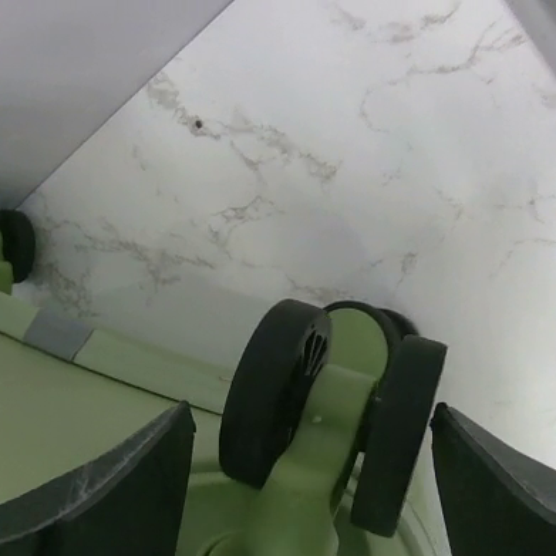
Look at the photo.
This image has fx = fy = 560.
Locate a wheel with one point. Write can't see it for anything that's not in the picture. x=292, y=383
